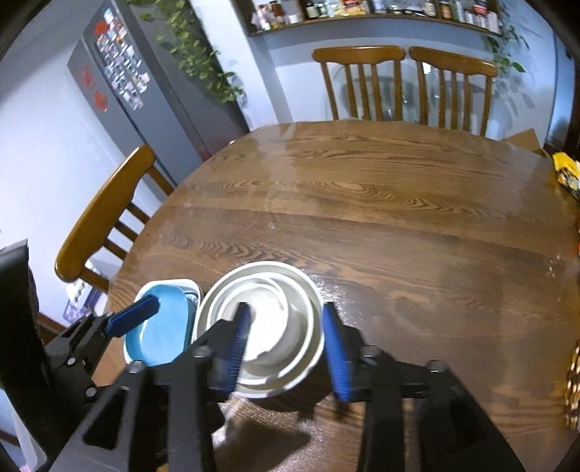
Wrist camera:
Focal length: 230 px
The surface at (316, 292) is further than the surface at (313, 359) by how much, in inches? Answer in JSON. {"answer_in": 1.4}
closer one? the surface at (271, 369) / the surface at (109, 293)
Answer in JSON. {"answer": "surface at (271, 369)"}
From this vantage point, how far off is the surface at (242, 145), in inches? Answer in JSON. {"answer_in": 21.8}
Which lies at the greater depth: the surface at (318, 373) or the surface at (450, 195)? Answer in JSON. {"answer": "surface at (450, 195)"}
